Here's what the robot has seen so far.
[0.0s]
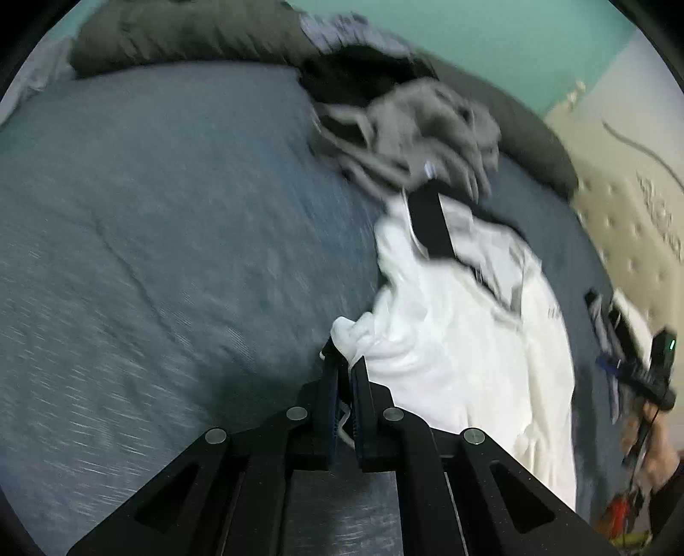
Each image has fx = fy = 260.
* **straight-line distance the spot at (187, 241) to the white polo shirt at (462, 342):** 259 mm.
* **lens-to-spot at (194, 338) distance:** 155 mm.
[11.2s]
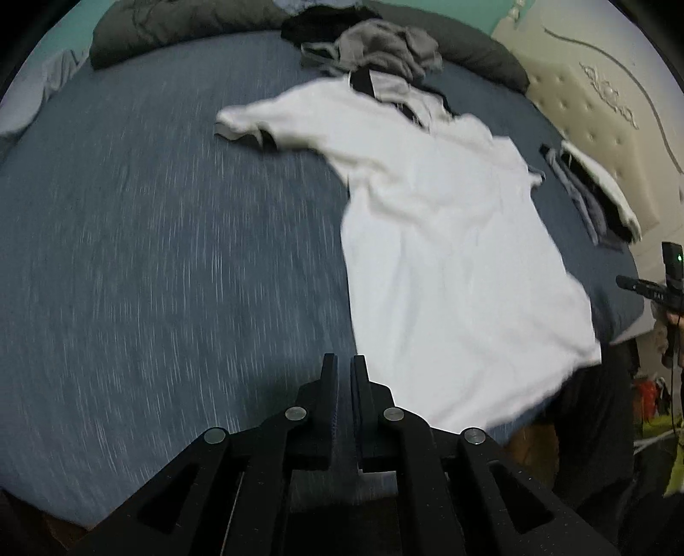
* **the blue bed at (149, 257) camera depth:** 202 mm.
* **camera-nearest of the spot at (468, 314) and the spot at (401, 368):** The spot at (401, 368).
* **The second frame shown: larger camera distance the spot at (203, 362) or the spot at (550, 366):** The spot at (550, 366).
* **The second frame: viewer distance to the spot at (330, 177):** 294 mm.
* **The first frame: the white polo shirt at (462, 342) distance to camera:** 231 mm.
